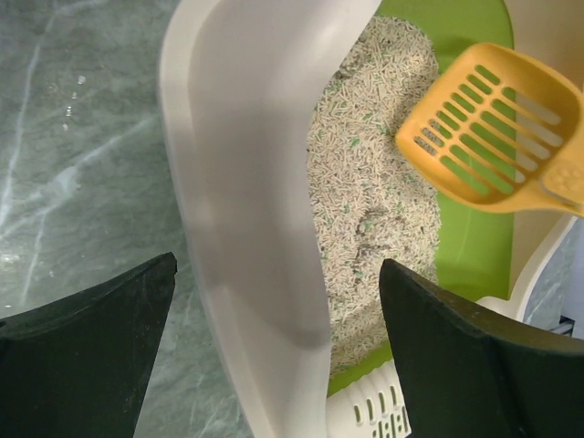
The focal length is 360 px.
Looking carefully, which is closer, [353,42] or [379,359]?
[353,42]

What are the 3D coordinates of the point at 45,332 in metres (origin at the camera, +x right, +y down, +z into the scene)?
(-0.050, 0.022, 0.071)

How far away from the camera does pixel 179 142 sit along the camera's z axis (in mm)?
166

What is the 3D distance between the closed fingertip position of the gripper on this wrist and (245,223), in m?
0.02

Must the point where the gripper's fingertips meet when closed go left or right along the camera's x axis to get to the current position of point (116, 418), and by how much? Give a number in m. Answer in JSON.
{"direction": "left", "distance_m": 0.044}

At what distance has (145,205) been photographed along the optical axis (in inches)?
9.49

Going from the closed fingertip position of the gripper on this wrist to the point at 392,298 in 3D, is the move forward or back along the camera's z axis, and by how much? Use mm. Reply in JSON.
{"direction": "back", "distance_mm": 21}

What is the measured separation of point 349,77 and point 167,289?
21.8 cm

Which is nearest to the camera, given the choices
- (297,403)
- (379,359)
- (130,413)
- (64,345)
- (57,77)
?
(64,345)

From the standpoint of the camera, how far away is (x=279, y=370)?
0.18 metres

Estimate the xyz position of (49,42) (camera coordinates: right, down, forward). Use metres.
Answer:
(-0.135, -0.100, 0.197)

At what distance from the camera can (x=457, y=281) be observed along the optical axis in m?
0.38

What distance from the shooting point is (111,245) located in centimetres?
23.6

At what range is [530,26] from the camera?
25.0 centimetres

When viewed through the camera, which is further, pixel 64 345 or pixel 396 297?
pixel 396 297

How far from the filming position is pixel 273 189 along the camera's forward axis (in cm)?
13.4

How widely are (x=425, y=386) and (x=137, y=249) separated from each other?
0.677ft

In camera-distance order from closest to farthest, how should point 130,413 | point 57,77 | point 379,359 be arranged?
point 130,413 → point 57,77 → point 379,359

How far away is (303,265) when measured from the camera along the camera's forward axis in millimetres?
143

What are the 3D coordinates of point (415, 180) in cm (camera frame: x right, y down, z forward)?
(12.3, -4.1, 35.2)

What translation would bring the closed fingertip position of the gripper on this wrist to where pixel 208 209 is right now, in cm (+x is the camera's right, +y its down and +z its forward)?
(-3.5, -2.4, 2.8)

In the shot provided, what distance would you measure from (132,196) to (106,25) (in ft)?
0.34

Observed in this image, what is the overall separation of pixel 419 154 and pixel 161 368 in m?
0.26

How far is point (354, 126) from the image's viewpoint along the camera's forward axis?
0.29 metres

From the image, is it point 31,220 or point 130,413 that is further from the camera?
point 31,220

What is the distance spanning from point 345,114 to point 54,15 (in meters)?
0.20

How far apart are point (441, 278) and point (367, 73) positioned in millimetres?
239
